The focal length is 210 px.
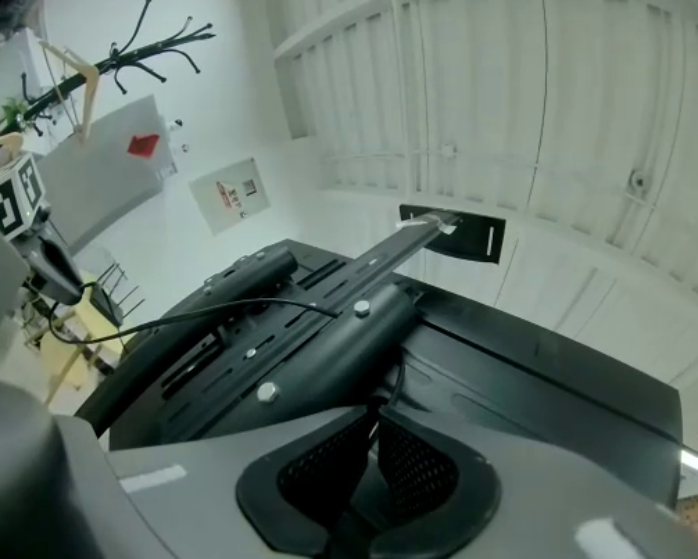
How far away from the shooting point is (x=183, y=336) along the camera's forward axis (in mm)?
232

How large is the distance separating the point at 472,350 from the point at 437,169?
152.4cm

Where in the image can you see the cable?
[181, 318]

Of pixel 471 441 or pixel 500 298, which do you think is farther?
pixel 500 298

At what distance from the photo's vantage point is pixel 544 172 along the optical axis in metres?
0.850

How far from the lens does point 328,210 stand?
248.0 centimetres

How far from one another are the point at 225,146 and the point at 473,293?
2.473 m

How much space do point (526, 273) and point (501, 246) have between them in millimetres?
1286

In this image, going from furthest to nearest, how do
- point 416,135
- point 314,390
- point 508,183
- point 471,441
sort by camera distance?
point 416,135
point 508,183
point 314,390
point 471,441

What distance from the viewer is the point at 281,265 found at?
12.27 inches

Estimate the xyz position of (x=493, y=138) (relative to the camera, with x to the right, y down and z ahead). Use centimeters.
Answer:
(82.8, -88.2, 98.2)

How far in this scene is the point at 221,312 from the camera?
0.262 metres

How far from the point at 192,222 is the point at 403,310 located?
196.4 centimetres

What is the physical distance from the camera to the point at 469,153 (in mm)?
1144

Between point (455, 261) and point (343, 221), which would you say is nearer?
point (455, 261)

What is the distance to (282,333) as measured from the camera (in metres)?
0.226

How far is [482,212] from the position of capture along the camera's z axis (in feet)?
3.917

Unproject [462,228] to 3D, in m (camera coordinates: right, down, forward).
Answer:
(0.239, -0.115, 0.407)
